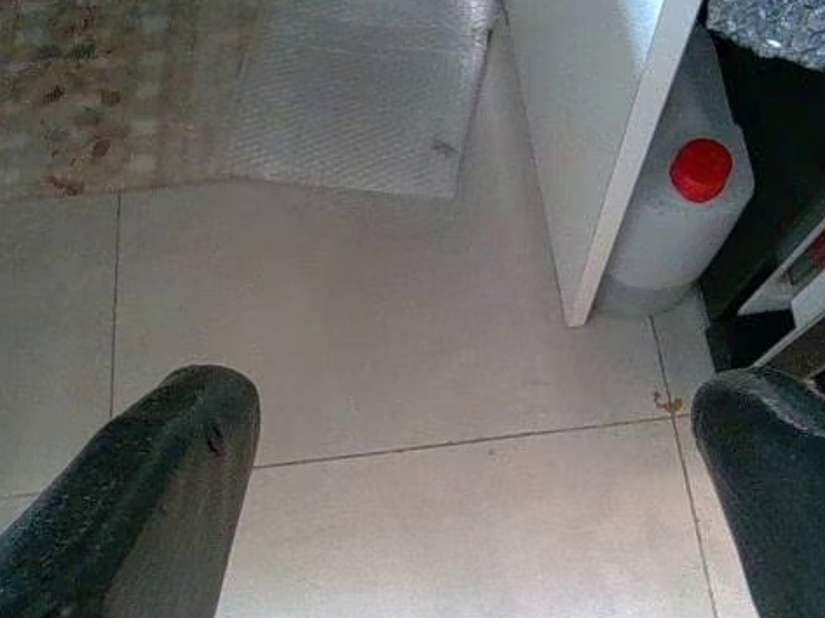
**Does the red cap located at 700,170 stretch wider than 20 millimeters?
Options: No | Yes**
Yes

